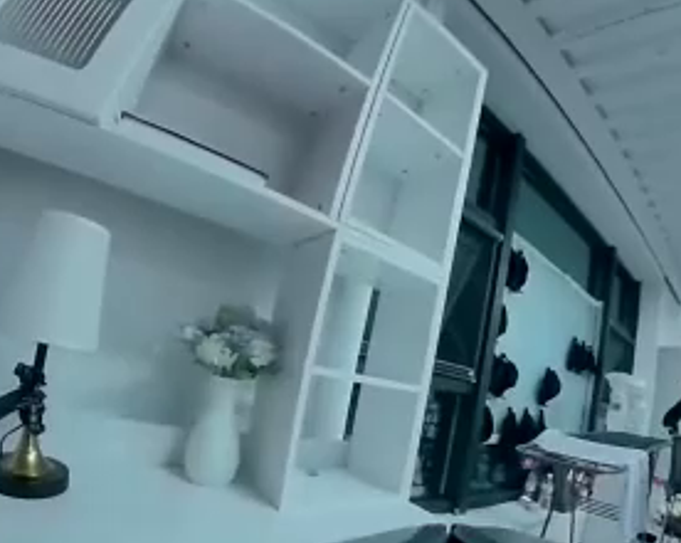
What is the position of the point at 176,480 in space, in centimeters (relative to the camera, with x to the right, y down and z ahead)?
(-32.2, 36.7, 62.8)

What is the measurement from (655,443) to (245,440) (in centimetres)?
197.7

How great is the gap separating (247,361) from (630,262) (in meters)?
3.757

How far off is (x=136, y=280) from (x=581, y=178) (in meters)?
2.610

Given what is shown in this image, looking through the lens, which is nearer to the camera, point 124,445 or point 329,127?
point 124,445

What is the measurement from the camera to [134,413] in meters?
0.757

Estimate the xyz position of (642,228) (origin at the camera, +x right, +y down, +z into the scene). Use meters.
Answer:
(2.479, -0.470, 2.505)

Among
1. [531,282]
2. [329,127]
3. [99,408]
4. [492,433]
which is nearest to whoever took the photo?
[99,408]

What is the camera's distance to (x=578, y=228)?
8.635 feet

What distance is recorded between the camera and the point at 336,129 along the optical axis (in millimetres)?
828

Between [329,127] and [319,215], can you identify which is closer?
[319,215]

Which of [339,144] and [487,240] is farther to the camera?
[487,240]

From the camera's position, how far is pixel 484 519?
5.038ft

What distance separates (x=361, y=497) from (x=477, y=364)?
1.201 metres

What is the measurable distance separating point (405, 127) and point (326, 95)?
0.191 meters

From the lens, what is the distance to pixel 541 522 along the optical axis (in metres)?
1.534

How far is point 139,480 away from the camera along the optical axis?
59.0 centimetres

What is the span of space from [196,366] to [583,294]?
2.791m

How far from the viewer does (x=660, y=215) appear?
2554 mm

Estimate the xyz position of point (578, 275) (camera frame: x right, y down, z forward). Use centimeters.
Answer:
(188.9, -2.6, 261.3)

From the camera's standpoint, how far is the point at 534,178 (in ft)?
7.527

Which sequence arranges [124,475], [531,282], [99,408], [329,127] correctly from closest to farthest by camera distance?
[124,475] → [99,408] → [329,127] → [531,282]

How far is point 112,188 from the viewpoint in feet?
2.535
